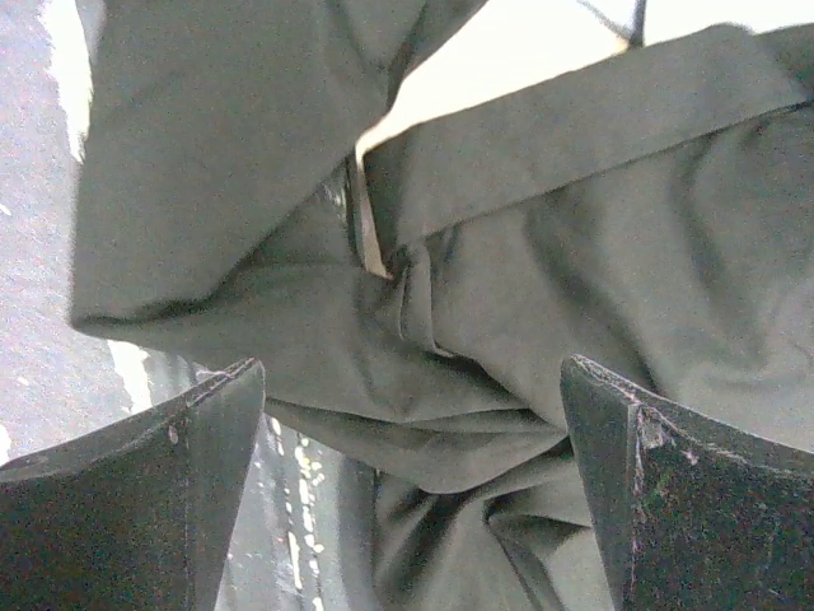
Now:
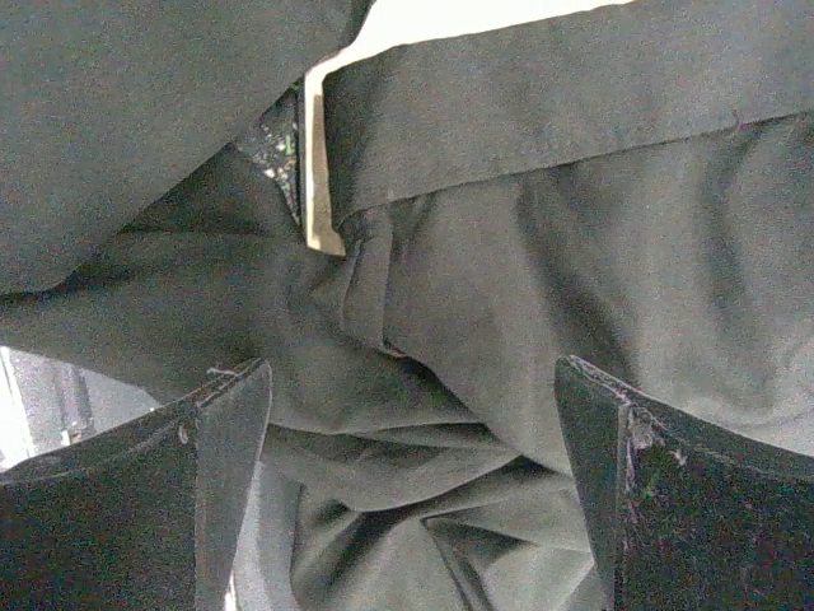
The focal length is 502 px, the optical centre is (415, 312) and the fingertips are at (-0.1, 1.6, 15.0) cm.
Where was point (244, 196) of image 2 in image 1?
[316, 238]
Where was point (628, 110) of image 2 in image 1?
[599, 141]
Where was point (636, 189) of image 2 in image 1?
[616, 200]
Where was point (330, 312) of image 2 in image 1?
[390, 323]
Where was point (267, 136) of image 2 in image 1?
[328, 195]
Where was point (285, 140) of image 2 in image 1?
[341, 198]
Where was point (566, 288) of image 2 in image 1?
[573, 286]
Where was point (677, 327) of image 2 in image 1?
[672, 305]
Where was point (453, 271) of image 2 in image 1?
[481, 283]
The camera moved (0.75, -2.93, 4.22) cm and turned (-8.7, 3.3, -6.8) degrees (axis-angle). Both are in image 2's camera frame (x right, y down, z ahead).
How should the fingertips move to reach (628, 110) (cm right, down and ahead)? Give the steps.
Same point in image 1: (599, 141)
Lens distortion: small
Corrected for the turn = (599, 141) rotated by (8.7, -3.3, 6.8) degrees = (601, 79)
Parallax in y = 79 - 110 = -31 px
Pixels from centre = 79 - 312 = -233 px
Depth = (focal length * move down - pixels from centre * move ahead) / parallax = (502 * (-2.93) - (-233) * 4.22) / (-31) = (-1470.86 - (-983.26)) / (-31) = -487.6 / (-31) = 15.7 cm
Right of the camera ≈ 6.8 cm
Down from the camera ≈ -6.4 cm
Offset = (right, down, depth) - fingertips = (6.8, -6.4, 15.7) - (-0.1, 1.6, 15.0) = (6.9, -8.0, 0.7) cm
Between the fingers? no
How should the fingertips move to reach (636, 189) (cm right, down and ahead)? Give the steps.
Same point in image 1: (616, 200)
Lens distortion: small
Corrected for the turn = (616, 200) rotated by (8.7, -3.3, 6.8) degrees = (607, 144)
Parallax in y = 144 - 189 = -45 px
Pixels from centre = 144 - 312 = -168 px
Depth = (focal length * move down - pixels from centre * move ahead) / parallax = (502 * (-2.93) - (-168) * 4.22) / (-45) = (-1470.86 - (-708.96)) / (-45) = -761.9 / (-45) = 16.9 cm
Right of the camera = (x - centre x) * depth / focal length = (636 - 415) * 16.9 / 502 = 7.4 cm
Down from the camera = (y - centre y) * depth / focal length = (189 - 312) * 16.9 / 502 = -4.1 cm
Offset = (right, down, depth) - fingertips = (7.4, -4.1, 16.9) - (-0.1, 1.6, 15.0) = (7.5, -5.7, 1.9) cm
Between the fingers? no
